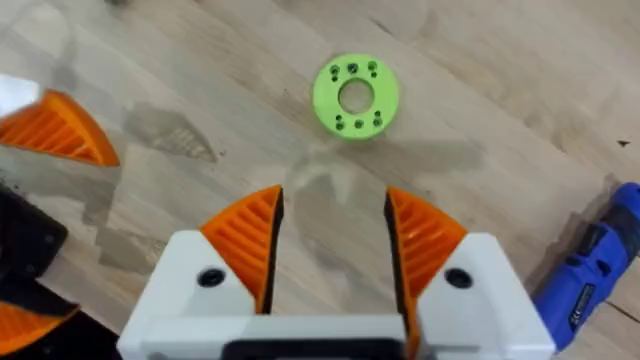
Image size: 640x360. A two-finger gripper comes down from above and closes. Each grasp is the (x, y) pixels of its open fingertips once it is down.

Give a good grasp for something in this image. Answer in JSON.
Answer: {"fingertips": [[337, 142], [349, 102]]}

